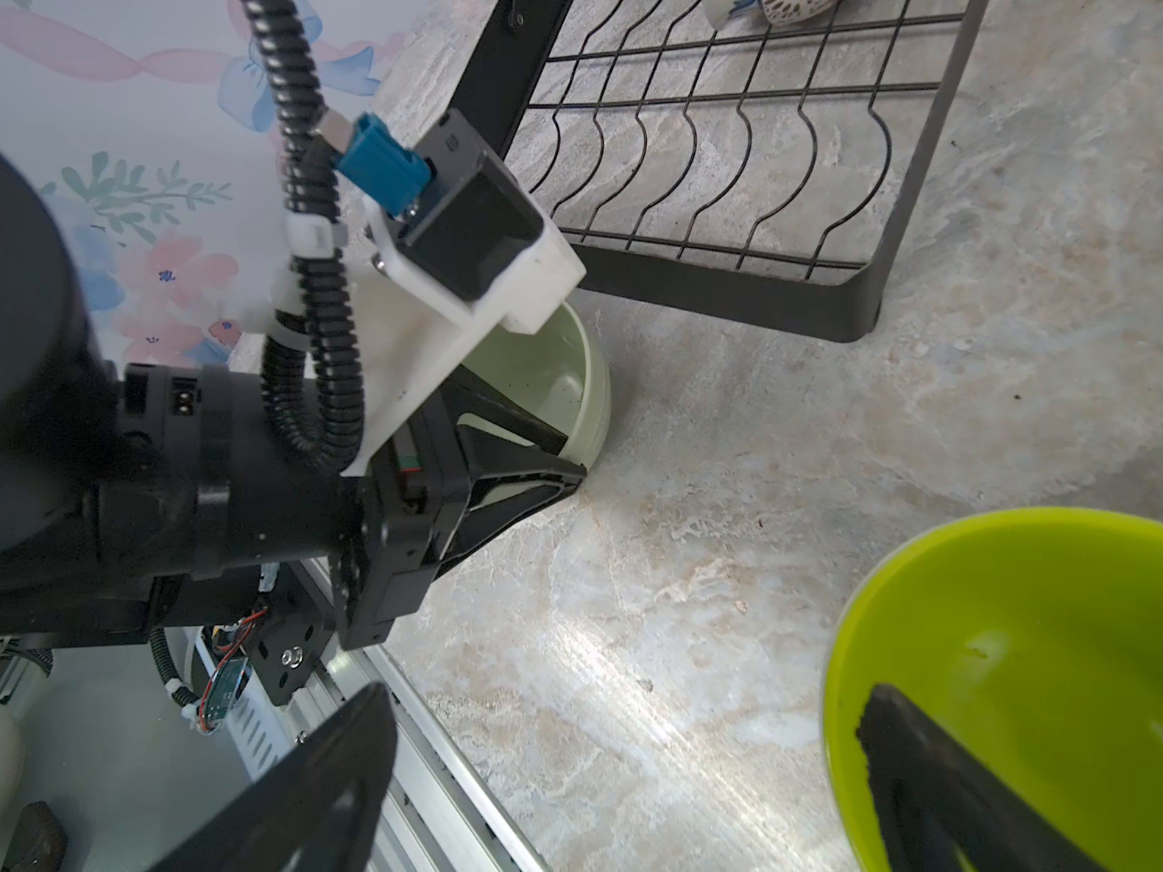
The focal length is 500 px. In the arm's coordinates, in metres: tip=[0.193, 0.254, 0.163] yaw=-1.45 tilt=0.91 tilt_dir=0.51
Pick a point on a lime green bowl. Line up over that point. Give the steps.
Lime green bowl: at (1153, 683)
Spot straight below the gripper: (782, 664)
Gap right in the image ≈ 0.117 m
Gap up in the image ≈ 0.001 m
Image right, in the arm's axes = (cos(yaw), sin(yaw)) = (cos(-1.45), sin(-1.45)) = (0.121, -0.993)
Image up, in the arm's axes = (-sin(yaw), cos(yaw)) = (0.993, 0.121)
Move = gap right × image right + gap up × image up = 0.117 × (0.121, -0.993) + 0.001 × (0.993, 0.121) = (0.015, -0.116) m
Goal = tip + move = (0.193, 0.254) + (0.015, -0.116) = (0.208, 0.138) m
Length of the move = √(0.015² + (-0.116)²) = 0.117 m
Lined up to begin with (within 0.02 m)? 0.117 ≥ 0.02, so no
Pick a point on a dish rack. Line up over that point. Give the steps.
Dish rack: at (706, 152)
Spot straight below the gripper: (782, 664)
Gap right in the image ≈ -0.020 m
Gap up in the image ≈ 0.277 m
Image right, in the arm's axes = (cos(yaw), sin(yaw)) = (cos(-1.45), sin(-1.45)) = (0.121, -0.993)
Image up, in the arm's axes = (-sin(yaw), cos(yaw)) = (0.993, 0.121)
Move = gap right × image right + gap up × image up = -0.020 × (0.121, -0.993) + 0.277 × (0.993, 0.121) = (0.273, 0.053) m
Goal = tip + move = (0.193, 0.254) + (0.273, 0.053) = (0.466, 0.307) m
Length of the move = √(0.273² + 0.053²) = 0.278 m
Lined up to begin with (within 0.02 m)? 0.278 ≥ 0.02, so no
